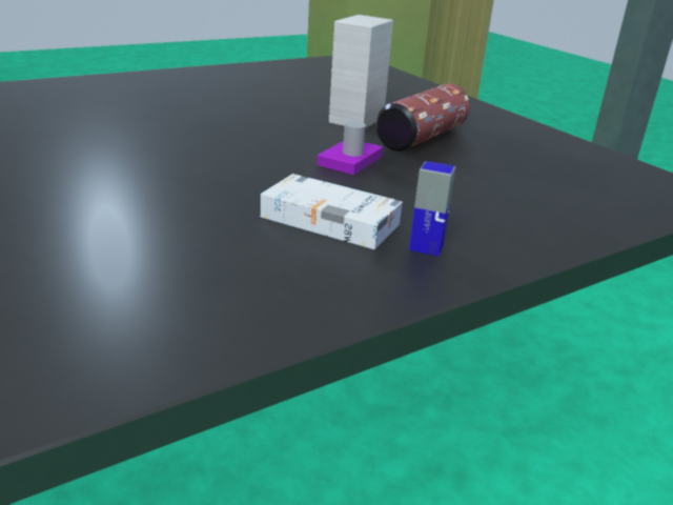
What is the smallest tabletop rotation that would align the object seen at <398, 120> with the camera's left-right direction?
53°
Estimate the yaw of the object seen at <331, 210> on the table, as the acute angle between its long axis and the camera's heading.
65°
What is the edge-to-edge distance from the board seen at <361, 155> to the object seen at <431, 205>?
146 millimetres
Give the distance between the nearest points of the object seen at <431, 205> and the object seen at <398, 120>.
199 millimetres
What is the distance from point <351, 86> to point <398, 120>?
94 millimetres
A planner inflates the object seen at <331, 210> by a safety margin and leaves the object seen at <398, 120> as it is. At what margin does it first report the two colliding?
165 millimetres
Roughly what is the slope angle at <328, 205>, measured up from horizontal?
1°
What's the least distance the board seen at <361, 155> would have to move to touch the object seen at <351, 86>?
68 millimetres
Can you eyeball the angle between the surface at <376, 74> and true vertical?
0°
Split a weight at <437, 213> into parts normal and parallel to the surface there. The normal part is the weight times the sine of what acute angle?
0°
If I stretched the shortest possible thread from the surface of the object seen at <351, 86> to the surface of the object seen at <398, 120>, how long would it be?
38 millimetres
